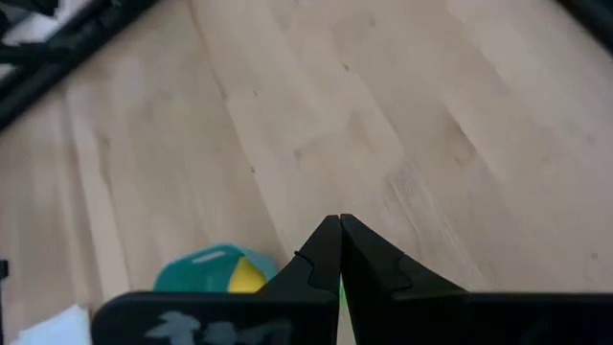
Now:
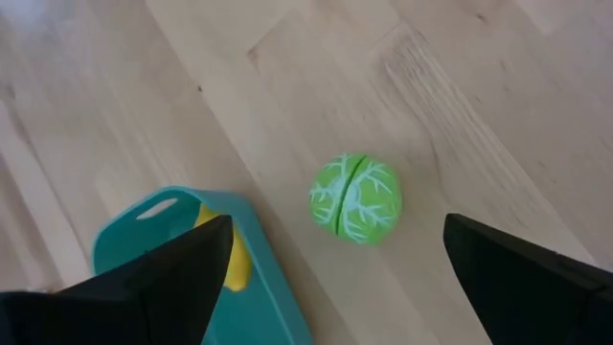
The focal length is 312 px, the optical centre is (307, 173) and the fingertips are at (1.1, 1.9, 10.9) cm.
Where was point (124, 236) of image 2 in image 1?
[180, 273]
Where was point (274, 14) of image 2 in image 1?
[318, 129]
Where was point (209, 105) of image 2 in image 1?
[257, 183]
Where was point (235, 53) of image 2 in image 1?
[284, 149]
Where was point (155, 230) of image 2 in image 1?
[202, 272]
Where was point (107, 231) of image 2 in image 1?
[169, 268]
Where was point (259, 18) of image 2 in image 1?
[306, 129]
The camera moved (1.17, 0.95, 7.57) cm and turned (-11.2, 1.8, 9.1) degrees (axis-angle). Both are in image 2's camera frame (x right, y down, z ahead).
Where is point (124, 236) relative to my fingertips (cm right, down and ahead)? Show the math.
Same point in image 1: (180, 273)
Lens distortion: small
Corrected for the turn = (180, 273) rotated by (11.2, -1.8, -9.1) degrees = (187, 229)
Shift in x = 187 - 124 = 63 px
Pixels from centre = 187 - 307 = -120 px
Depth = (focal length * move right - pixels from centre * move ahead) / shift = (312 * 1.17 - (-120) * 7.57) / 63 = (365.04 - (-908.4)) / 63 = 1273.44 / 63 = 20.2 cm
Right of the camera = (x - centre x) * depth / focal length = (124 - 307) * 20.2 / 312 = -11.8 cm
Down from the camera = (y - centre y) * depth / focal length = (236 - 173) * 20.2 / 312 = 4.1 cm
Offset = (right, down, depth) - fingertips = (-11.8, 4.1, 20.2) - (1.1, 1.9, 10.9) = (-12.9, 2.2, 9.3) cm
Is that point where the fingertips would close? no
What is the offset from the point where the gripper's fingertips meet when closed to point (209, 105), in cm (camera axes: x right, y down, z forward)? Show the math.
Same point in image 1: (257, 183)
Lens distortion: small
Corrected for the turn = (257, 183) rotated by (11.2, -1.8, -9.1) degrees = (244, 130)
Shift in x = 244 - 209 = 35 px
Pixels from centre = 244 - 307 = -63 px
Depth = (focal length * move right - pixels from centre * move ahead) / shift = (312 * 1.17 - (-63) * 7.57) / 35 = (365.04 - (-476.91)) / 35 = 841.95 / 35 = 24.1 cm
Right of the camera = (x - centre x) * depth / focal length = (209 - 307) * 24.1 / 312 = -7.6 cm
Down from the camera = (y - centre y) * depth / focal length = (105 - 173) * 24.1 / 312 = -5.3 cm
Offset = (right, down, depth) - fingertips = (-7.6, -5.3, 24.1) - (1.1, 1.9, 10.9) = (-8.7, -7.2, 13.2) cm
Is that point where the fingertips would close? no
